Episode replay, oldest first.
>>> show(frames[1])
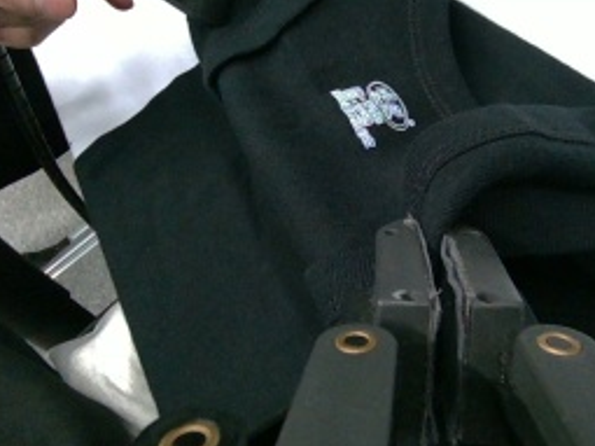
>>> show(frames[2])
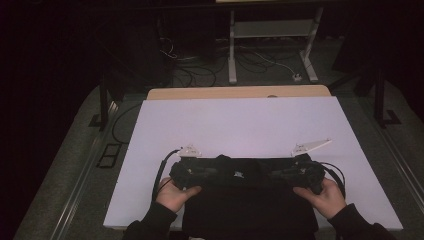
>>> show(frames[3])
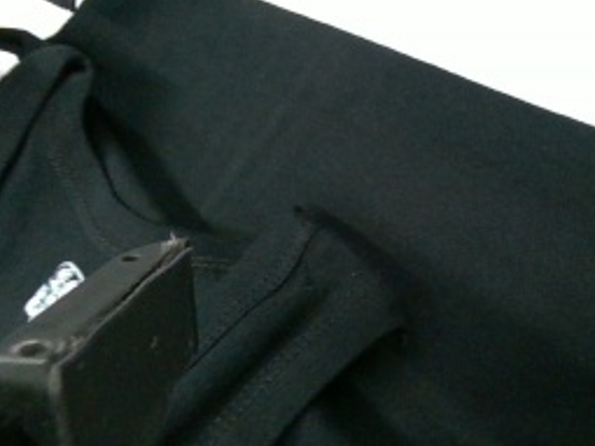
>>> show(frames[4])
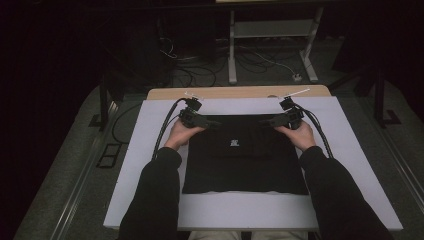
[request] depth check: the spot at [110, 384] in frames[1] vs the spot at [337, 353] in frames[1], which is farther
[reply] the spot at [110, 384] in frames[1]
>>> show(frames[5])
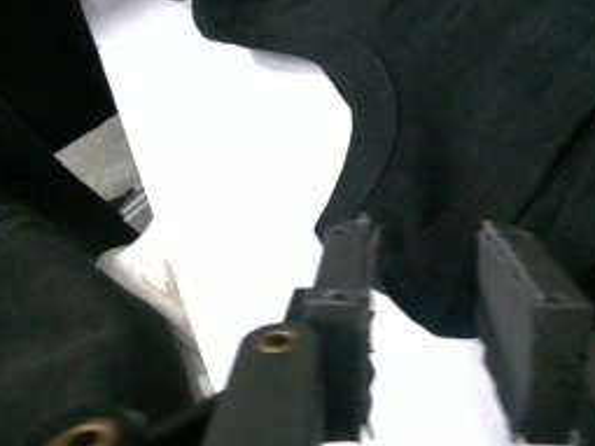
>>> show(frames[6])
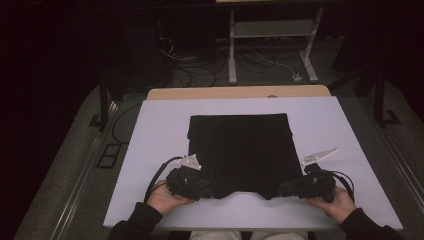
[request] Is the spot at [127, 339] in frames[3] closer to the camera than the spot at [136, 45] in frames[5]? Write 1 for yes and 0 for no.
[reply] 1
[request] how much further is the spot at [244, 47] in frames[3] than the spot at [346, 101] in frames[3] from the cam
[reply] 40 millimetres
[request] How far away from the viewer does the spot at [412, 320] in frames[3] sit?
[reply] 138 millimetres
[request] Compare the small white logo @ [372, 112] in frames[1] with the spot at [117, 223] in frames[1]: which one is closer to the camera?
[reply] the small white logo @ [372, 112] in frames[1]
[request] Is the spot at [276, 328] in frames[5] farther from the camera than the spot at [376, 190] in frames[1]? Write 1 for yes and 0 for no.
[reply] 0
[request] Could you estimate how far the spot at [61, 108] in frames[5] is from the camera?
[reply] 1217 millimetres
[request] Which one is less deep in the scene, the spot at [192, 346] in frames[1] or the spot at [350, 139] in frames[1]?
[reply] the spot at [350, 139] in frames[1]
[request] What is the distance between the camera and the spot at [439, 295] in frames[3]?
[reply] 137 millimetres
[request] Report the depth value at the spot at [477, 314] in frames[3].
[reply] 130 millimetres
